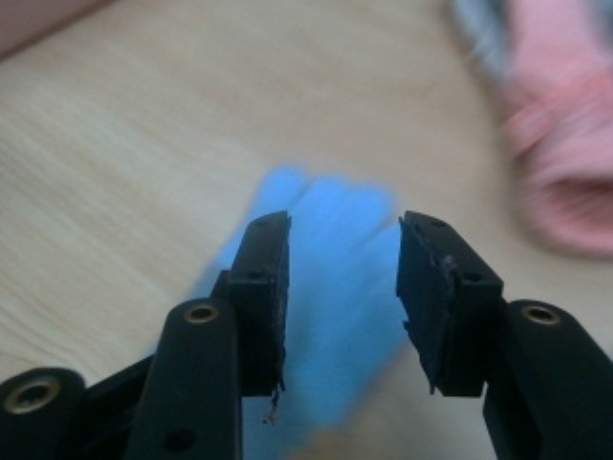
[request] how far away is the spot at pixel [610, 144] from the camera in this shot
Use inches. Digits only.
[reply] 5.6
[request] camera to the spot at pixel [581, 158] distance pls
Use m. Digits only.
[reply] 0.142
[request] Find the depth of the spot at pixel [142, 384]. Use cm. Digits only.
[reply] 6.7
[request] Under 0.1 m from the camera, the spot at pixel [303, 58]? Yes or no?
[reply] No
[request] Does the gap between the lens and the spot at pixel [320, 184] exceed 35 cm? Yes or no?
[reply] No
